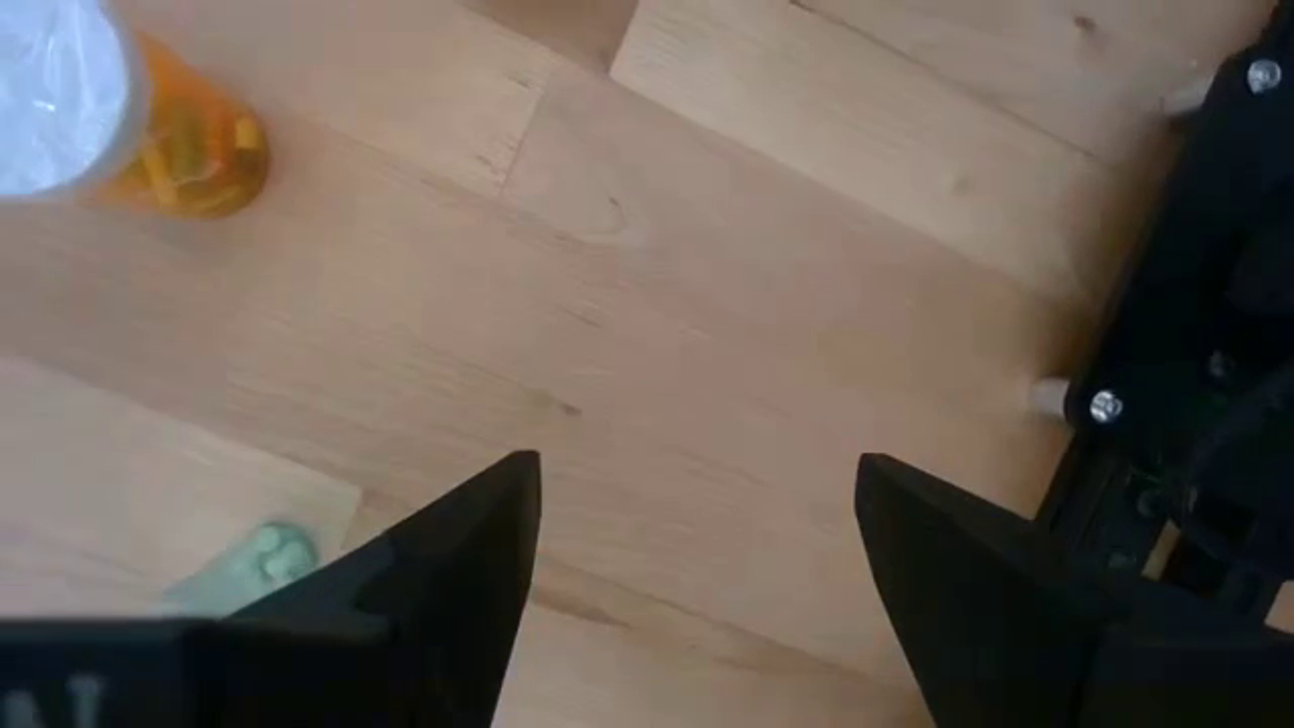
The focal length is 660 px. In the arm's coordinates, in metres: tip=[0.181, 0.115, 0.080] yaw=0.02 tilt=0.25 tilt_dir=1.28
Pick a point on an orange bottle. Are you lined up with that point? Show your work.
Orange bottle: pixel (142, 134)
Going straight down, the gripper lands at: (653, 387)
Gap right in the image ≈ -0.106 m
Gap up in the image ≈ 0.060 m
Image right, in the arm's axes = (cos(yaw), sin(yaw)) = (cos(0.02), sin(0.02)) = (1.000, 0.020)
Image up, in the arm's axes = (-sin(yaw), cos(yaw)) = (-0.020, 1.000)
Move = gap right · image right + gap up · image up = -0.106 · (1.000, 0.020) + 0.060 · (-0.020, 1.000) = (-0.107, 0.058) m
Target = tip + move = (0.181, 0.115) + (-0.107, 0.058) = (0.074, 0.173) m
Length of the move = √((-0.107)² + 0.058²) = 0.122 m
Lined up (within 0.02 m)? 0.122 ≥ 0.02, so no
